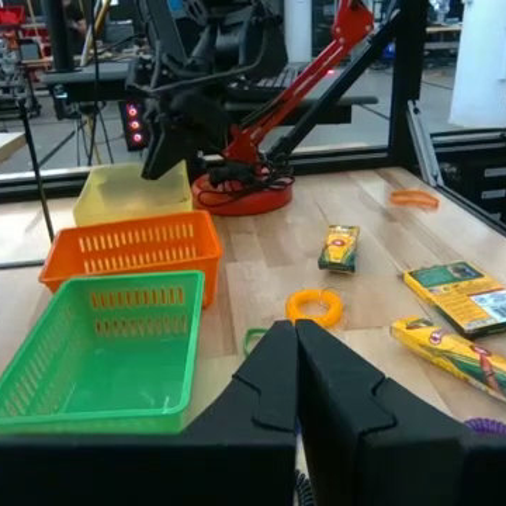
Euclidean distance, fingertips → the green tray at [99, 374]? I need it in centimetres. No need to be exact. 28 centimetres from the fingertips.
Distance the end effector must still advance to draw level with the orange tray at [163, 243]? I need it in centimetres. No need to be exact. Something like 36 centimetres.
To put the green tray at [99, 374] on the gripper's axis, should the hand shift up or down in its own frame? Shift down.
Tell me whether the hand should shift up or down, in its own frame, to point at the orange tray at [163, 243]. You'd move down.
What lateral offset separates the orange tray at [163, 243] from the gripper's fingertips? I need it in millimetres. It's 106 millimetres to the left.
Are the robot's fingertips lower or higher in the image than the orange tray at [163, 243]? In the image, the robot's fingertips appear lower than the orange tray at [163, 243].
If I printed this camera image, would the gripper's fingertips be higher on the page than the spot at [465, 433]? Yes.
